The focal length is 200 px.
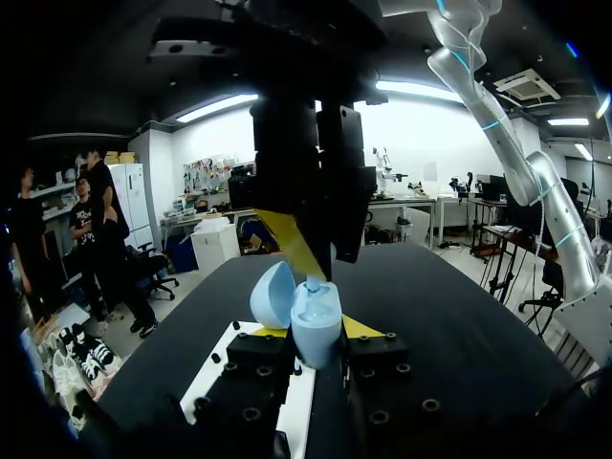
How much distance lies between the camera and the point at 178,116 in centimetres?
218.1

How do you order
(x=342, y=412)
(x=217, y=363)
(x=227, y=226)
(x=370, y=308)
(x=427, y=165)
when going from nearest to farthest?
1. (x=342, y=412)
2. (x=217, y=363)
3. (x=370, y=308)
4. (x=227, y=226)
5. (x=427, y=165)

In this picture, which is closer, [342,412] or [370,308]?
[342,412]

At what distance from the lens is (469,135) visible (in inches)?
99.33

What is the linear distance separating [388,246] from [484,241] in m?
2.845

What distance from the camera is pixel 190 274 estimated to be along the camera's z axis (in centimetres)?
243.4

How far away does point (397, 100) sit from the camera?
8.347ft

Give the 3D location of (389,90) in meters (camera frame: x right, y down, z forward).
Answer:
(1.148, -2.478, 2.495)

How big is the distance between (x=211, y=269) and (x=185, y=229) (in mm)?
1489

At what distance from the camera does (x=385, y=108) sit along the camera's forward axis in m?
2.597

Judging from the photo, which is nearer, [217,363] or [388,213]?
[217,363]

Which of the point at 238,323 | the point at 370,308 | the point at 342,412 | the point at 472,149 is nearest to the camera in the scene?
the point at 342,412

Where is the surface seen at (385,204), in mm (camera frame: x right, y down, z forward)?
(738, -410, 2155)

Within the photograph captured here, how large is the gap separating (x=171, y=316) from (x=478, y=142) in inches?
173.31

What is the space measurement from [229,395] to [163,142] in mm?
4351

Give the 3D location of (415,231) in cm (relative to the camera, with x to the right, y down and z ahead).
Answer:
(136.5, -12.7, 265.9)

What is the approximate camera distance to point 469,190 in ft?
7.582

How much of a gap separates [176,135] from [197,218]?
207.6 cm

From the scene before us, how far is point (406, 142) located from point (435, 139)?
569 millimetres

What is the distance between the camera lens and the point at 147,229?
2.478 metres

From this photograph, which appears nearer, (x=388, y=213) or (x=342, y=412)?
(x=342, y=412)

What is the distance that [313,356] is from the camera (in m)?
0.092

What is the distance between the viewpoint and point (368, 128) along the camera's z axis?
8.852ft
